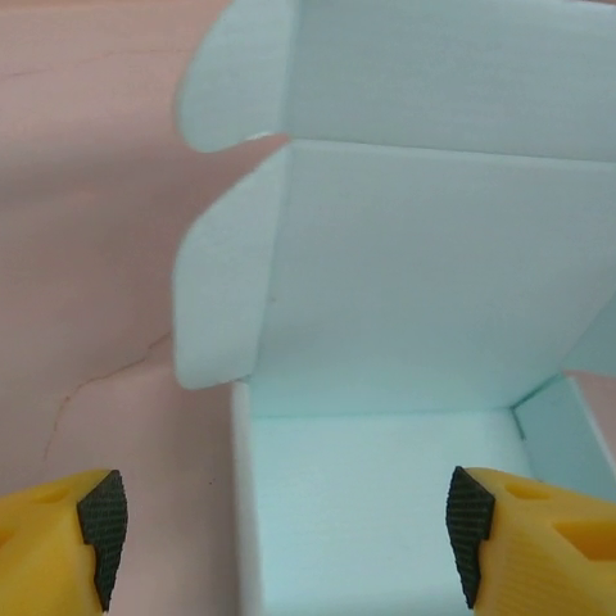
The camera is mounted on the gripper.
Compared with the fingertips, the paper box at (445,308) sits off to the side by 6 cm to the right.
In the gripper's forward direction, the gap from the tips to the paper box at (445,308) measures 10 cm.
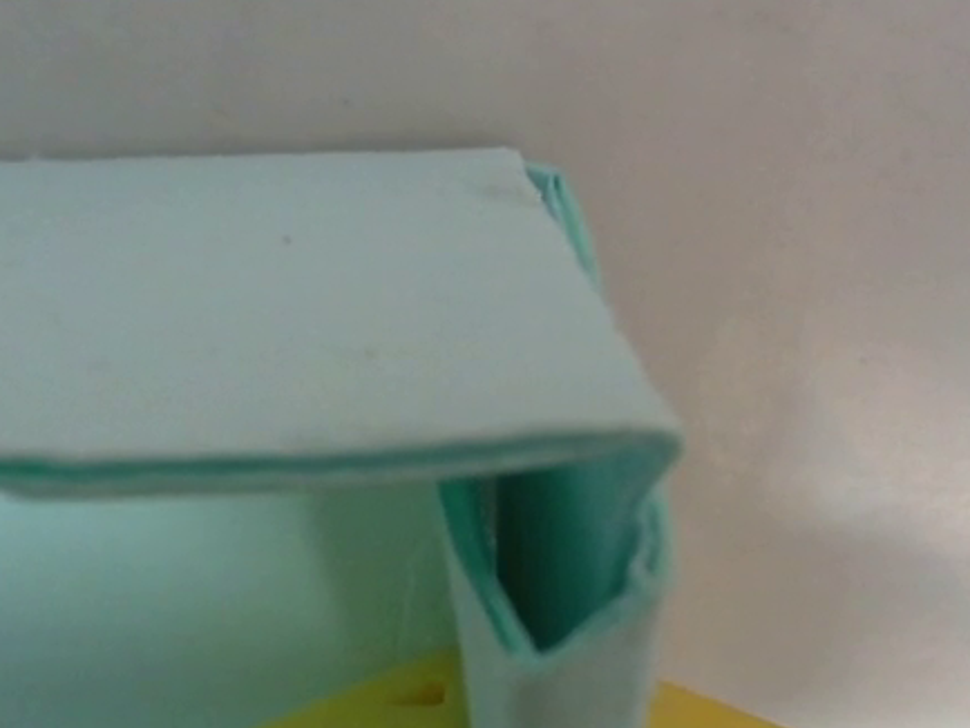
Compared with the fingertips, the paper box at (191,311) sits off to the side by 2 cm to the left.
